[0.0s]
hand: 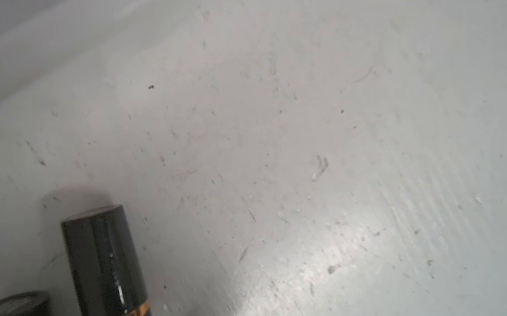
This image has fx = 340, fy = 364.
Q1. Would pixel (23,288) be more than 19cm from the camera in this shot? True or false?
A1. False.

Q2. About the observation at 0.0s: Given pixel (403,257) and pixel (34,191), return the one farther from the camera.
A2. Probably pixel (403,257).

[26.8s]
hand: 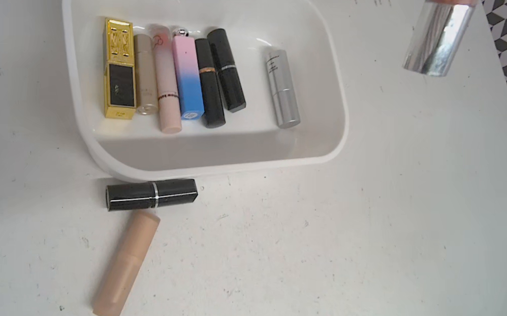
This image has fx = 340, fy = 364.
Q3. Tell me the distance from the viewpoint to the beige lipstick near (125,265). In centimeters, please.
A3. Depth: 25.9cm.

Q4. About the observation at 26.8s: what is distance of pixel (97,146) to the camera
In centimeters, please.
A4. I'd estimate 22.7cm.

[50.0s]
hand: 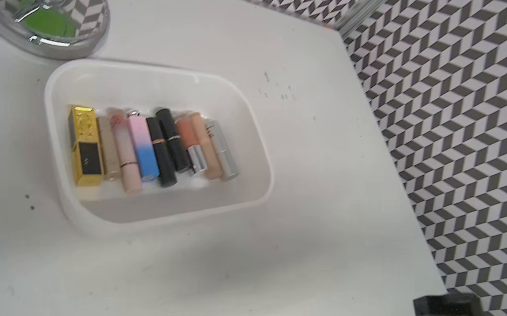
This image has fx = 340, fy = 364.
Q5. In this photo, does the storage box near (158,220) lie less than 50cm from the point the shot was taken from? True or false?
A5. True.

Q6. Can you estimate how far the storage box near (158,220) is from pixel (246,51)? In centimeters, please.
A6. It's about 38.8cm.

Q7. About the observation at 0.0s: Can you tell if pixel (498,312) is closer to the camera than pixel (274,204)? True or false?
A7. False.

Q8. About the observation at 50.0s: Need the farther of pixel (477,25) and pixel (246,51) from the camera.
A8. It's pixel (477,25).

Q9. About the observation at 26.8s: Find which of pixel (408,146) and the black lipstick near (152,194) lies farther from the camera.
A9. Farther: pixel (408,146)

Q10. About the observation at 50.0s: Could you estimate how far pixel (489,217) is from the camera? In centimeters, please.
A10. That's 71.1cm.

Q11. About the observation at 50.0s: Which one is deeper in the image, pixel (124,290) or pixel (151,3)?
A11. I'd go with pixel (151,3).

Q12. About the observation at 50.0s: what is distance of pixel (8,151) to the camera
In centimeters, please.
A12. 30.3cm from the camera.

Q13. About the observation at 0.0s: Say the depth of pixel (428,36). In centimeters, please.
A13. 14.4cm, roughly.

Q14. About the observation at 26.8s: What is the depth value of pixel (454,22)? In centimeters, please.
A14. Around 19.5cm.

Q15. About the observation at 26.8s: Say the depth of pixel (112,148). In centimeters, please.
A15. Approximately 28.7cm.

